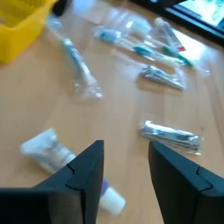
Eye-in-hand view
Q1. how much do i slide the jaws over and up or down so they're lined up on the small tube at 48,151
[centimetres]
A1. left by 6.0 and down by 3.3

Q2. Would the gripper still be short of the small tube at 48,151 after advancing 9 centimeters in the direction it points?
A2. no

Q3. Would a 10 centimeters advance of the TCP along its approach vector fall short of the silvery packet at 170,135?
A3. yes

